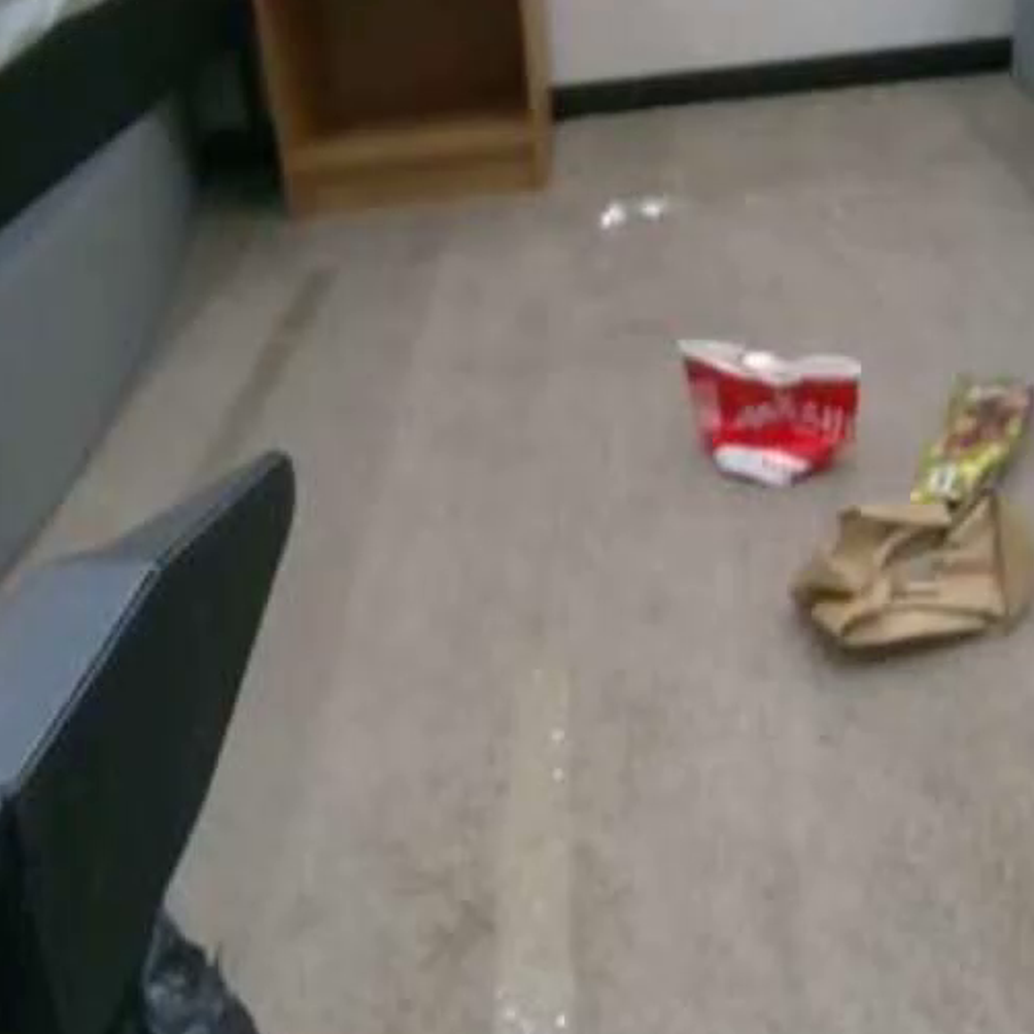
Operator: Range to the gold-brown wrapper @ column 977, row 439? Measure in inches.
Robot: 34.4 inches.
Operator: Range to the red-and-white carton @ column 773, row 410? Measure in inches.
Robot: 34.9 inches.
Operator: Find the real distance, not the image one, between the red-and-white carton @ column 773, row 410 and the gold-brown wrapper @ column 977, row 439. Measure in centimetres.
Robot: 17.7 centimetres.
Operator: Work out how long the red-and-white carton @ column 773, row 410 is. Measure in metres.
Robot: 0.146 metres.
